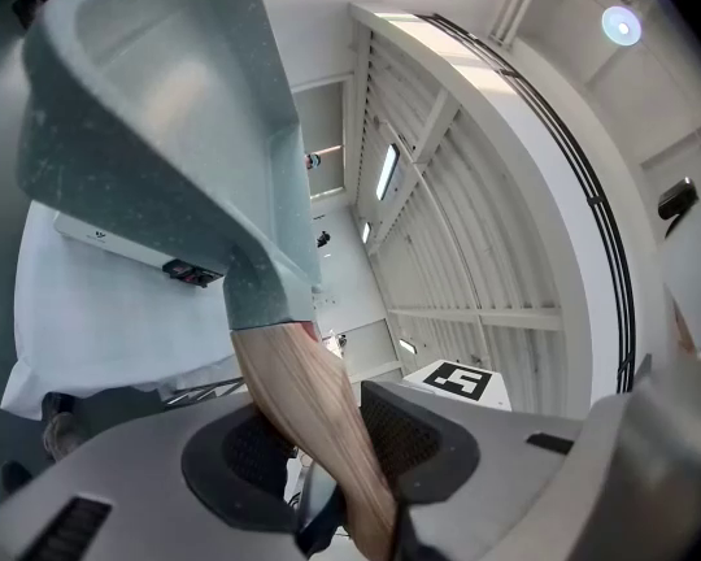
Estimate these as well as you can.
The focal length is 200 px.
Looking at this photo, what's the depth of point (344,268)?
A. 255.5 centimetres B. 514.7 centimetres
B
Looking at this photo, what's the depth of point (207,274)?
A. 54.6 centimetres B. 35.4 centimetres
B
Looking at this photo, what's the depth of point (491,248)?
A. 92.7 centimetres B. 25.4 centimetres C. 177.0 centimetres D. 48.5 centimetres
C
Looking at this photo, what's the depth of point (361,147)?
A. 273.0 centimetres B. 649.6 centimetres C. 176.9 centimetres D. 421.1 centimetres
D
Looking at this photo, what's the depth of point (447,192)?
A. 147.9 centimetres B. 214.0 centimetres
B
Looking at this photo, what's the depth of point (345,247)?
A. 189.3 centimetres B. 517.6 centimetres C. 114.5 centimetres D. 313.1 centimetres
B
